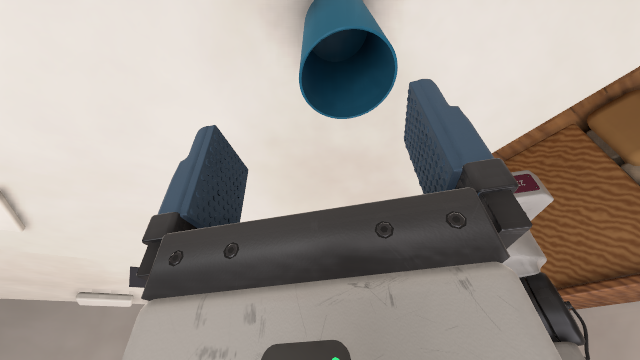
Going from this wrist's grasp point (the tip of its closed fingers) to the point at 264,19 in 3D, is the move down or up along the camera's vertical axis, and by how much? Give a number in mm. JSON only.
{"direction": "up", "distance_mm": 120}

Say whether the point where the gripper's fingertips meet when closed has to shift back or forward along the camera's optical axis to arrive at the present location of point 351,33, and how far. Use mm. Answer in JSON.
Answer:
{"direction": "forward", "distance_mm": 93}

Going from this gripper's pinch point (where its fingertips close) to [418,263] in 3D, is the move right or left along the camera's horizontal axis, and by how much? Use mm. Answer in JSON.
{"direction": "right", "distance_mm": 25}

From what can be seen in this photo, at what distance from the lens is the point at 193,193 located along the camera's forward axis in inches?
3.77

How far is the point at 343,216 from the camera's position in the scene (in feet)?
0.22

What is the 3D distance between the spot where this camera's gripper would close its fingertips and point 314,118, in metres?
0.19

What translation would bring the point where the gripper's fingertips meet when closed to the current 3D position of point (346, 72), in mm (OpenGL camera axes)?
(28, 78, -101)

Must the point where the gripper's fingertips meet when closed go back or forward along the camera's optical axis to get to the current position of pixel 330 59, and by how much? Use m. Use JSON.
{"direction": "forward", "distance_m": 0.111}

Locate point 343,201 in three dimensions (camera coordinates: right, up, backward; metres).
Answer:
(0.047, -0.043, -0.480)

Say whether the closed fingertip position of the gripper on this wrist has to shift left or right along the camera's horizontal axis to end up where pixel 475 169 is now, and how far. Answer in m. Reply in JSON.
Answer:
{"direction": "right", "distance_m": 0.050}

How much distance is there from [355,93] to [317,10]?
6.9cm

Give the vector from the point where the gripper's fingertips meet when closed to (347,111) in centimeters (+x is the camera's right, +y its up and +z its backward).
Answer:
(2.6, 3.2, -7.3)

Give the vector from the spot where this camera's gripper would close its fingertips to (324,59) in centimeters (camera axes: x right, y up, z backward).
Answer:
(0.7, 9.5, -11.1)

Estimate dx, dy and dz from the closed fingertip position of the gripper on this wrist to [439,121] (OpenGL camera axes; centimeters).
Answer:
(4.7, -0.4, 4.0)

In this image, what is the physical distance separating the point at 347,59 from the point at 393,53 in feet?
0.30

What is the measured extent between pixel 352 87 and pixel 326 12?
64mm

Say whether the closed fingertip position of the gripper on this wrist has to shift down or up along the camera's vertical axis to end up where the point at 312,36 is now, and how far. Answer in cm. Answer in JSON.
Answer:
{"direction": "up", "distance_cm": 7.0}

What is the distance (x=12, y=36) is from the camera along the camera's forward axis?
21.7cm

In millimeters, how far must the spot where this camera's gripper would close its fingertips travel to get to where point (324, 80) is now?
113

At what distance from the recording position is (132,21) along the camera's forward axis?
21.3cm
